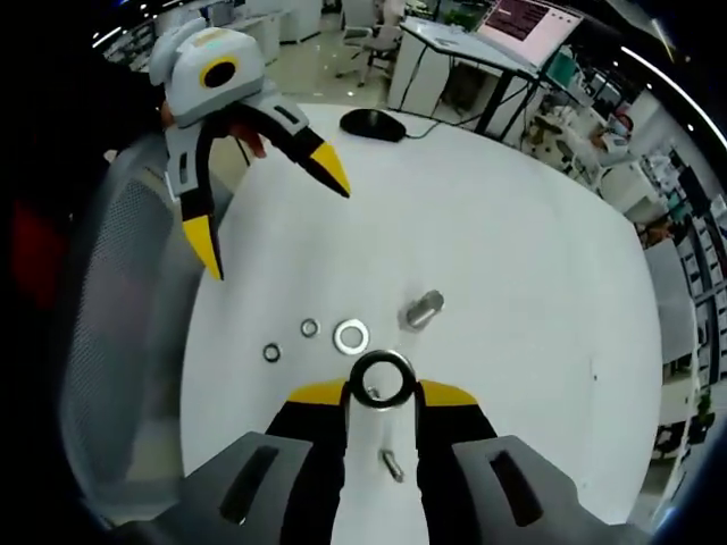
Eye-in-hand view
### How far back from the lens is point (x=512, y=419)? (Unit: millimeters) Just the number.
214

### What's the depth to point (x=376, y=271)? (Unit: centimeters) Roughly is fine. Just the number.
26

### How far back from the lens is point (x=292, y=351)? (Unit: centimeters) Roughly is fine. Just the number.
22

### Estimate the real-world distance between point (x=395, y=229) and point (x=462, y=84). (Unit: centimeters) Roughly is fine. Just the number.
221

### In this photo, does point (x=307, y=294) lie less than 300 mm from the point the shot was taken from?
yes

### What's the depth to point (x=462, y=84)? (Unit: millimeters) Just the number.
1518

